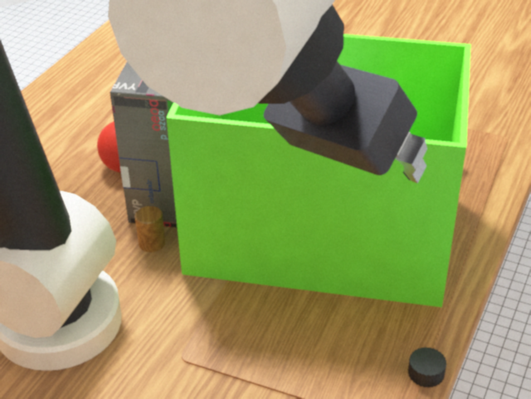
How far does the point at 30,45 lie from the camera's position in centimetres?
294.9

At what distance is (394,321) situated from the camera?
1015 mm

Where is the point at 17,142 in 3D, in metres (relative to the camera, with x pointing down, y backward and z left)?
(-0.052, -0.850, 0.228)

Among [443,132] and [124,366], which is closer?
[124,366]

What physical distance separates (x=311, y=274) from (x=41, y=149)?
33.4cm

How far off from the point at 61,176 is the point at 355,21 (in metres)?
0.59

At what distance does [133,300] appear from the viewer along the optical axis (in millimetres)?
1049

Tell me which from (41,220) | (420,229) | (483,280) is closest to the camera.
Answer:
(41,220)

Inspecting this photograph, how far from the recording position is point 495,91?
1.37 metres

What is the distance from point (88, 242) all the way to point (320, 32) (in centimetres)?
47.4

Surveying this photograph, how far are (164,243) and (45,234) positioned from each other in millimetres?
235

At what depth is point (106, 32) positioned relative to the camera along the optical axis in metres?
1.53

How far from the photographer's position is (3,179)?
856mm

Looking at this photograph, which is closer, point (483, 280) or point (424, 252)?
point (424, 252)

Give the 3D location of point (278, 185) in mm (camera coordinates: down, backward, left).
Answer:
(-14, -965, -13)

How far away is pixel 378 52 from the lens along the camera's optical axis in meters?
1.06

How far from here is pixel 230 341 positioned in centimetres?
99.6
